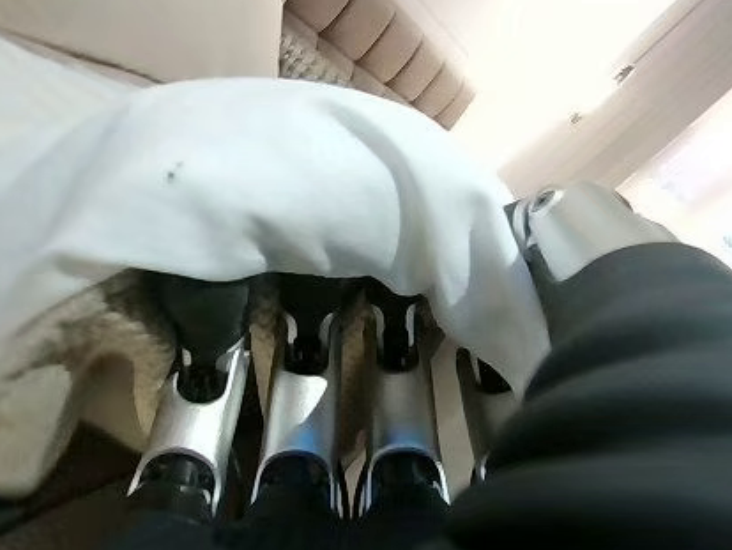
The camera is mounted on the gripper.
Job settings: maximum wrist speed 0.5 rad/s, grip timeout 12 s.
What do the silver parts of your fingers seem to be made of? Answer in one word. Metal
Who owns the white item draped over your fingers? I can't tell from the photo.
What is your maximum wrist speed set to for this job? 0.5 rad/s
Compute the depth of the spot at (181, 255) in camera coordinates. ~8.8 cm
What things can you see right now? I see a white cloth, my silver and black fingers, some tan fuzzy material, and a beige padded, ribbed object in the background.
